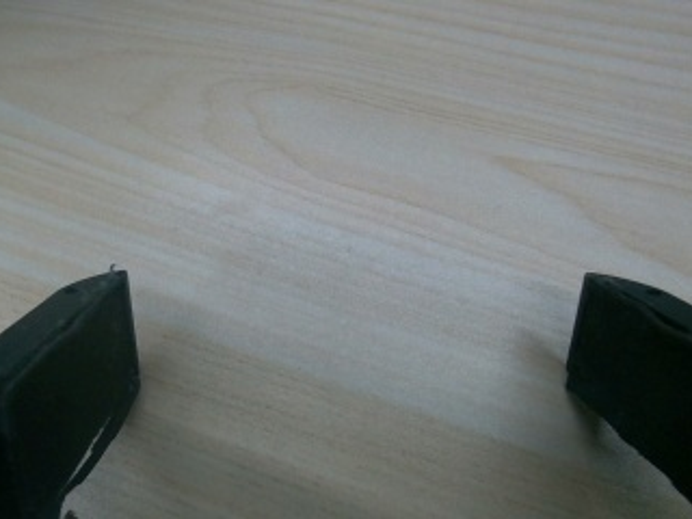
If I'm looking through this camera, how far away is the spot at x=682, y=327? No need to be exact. About 3 in
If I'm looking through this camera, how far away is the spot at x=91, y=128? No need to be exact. About 5 in
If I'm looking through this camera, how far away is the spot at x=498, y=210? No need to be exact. About 5 in
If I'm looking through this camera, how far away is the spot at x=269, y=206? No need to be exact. About 5 in
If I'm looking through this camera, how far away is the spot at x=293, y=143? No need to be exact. About 5 in
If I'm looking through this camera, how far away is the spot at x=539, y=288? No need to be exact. About 4 in
